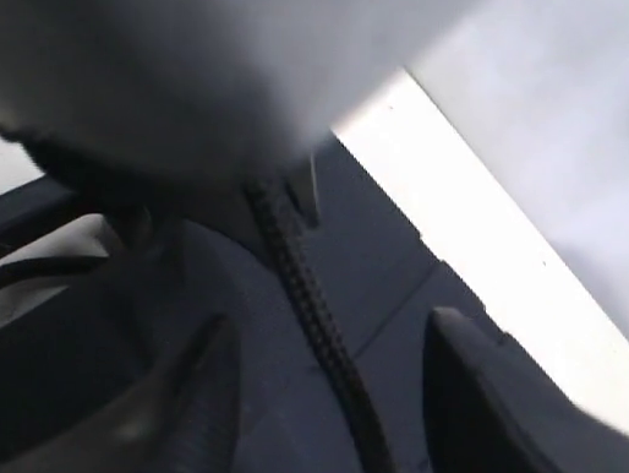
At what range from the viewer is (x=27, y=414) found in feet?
0.50

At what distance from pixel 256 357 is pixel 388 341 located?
51 millimetres

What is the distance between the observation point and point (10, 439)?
0.15 meters

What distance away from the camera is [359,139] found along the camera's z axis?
0.35 m

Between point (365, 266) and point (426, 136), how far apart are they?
0.618 feet

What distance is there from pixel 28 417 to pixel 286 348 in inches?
2.90

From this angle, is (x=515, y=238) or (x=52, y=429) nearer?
(x=52, y=429)

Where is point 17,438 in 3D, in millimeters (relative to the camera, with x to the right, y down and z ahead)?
(-71, 48, 148)

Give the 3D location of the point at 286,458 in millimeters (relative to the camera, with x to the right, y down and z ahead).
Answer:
(-8, 63, 177)

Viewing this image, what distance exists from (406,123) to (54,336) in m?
0.27

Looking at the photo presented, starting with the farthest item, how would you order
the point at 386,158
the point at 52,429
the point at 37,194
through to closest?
the point at 386,158
the point at 37,194
the point at 52,429

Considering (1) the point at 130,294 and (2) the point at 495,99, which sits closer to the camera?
(1) the point at 130,294

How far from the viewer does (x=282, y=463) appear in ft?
0.58

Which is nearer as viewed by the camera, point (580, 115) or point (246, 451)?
point (246, 451)

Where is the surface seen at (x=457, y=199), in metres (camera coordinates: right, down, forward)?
(0.088, -0.023, 0.373)

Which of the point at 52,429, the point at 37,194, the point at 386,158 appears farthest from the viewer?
the point at 386,158

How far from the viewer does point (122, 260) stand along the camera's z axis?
0.588ft

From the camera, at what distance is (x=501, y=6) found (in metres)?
0.36

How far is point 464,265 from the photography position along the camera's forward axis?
0.35m

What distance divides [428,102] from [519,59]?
0.206ft

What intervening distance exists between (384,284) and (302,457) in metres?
0.07

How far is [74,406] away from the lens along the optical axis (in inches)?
6.19

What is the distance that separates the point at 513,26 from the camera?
36.5 centimetres
